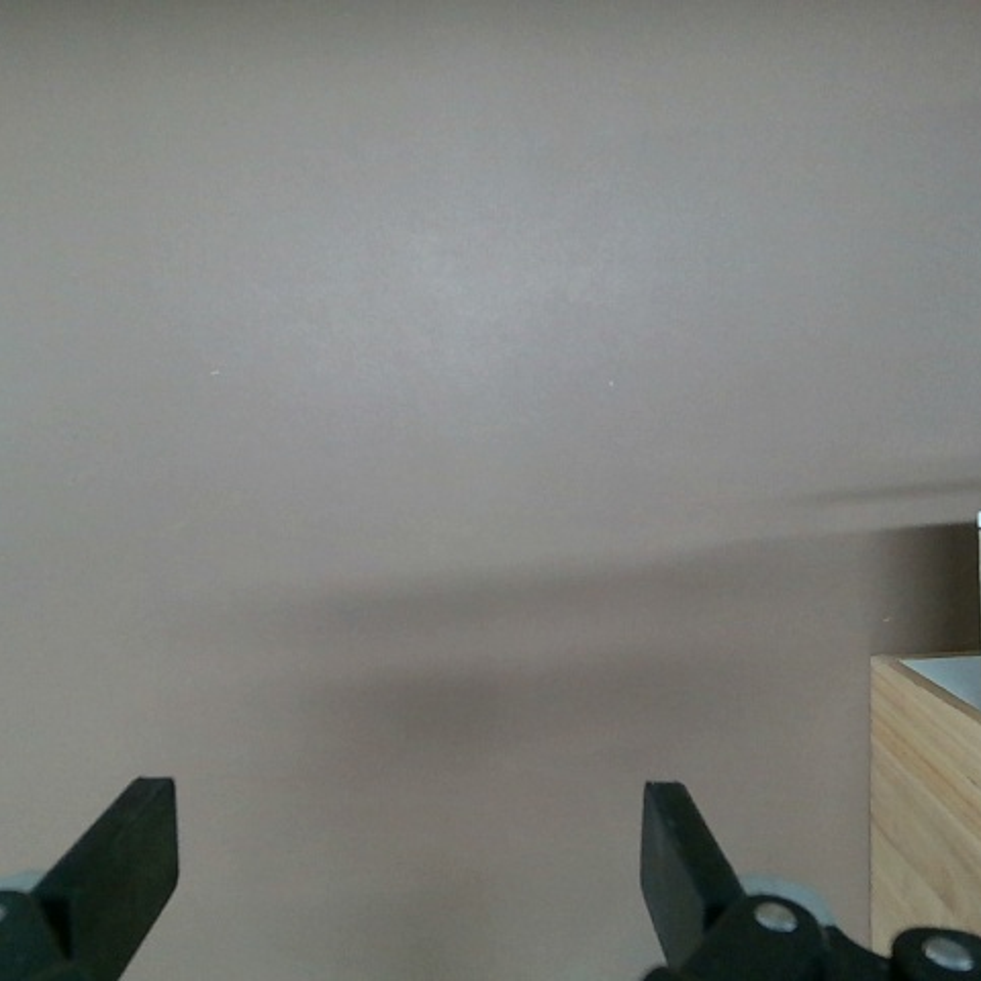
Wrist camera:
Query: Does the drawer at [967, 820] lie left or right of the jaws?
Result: I'd say right.
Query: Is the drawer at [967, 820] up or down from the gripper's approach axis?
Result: It's down.
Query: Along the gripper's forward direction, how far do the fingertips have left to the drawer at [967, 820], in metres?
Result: 0.278 metres in the pointing direction.
